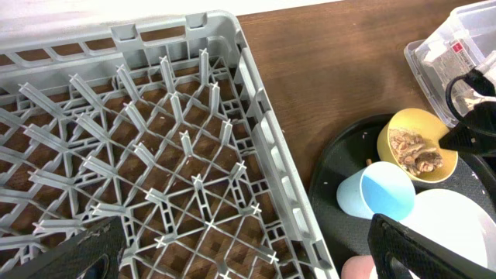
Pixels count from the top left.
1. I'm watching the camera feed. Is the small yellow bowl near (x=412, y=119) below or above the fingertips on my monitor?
Above
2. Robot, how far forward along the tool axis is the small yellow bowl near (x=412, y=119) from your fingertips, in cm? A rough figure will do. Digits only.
31
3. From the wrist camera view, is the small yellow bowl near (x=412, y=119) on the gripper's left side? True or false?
False
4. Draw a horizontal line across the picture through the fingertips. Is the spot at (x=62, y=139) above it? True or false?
True
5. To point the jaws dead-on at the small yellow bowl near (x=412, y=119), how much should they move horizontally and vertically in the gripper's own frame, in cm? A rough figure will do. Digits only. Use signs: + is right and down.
(27, 8)
